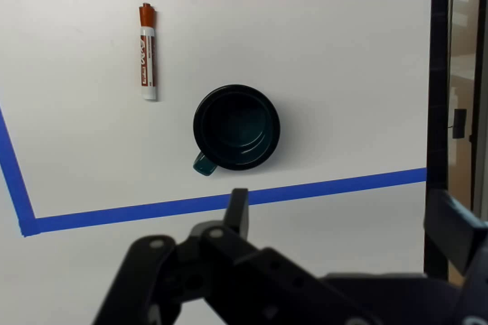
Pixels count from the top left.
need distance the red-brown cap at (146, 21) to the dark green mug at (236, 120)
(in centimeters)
16.9
